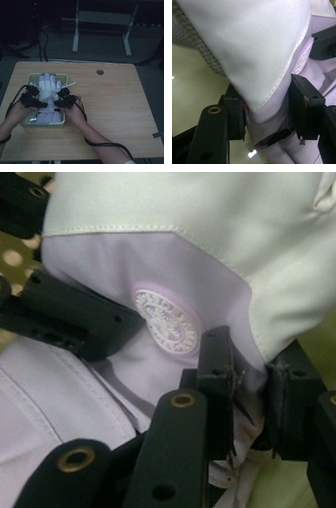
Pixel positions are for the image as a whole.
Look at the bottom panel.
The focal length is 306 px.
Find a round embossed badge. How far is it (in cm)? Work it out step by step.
Position in the image: (165, 321)
Edges: (148, 290), (187, 352)
Apparent size = sqrt((187 - 148)^2 + (352 - 290)^2) = 73 px
True size: about 2.2 cm
Depth = focal length * true size / apparent size = 306 * 2.2 / 73 = 9.2 cm
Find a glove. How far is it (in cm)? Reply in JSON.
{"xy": [199, 262], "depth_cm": 8.0}
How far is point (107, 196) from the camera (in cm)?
7.5
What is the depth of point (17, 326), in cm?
8.0
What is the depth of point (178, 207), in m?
0.084
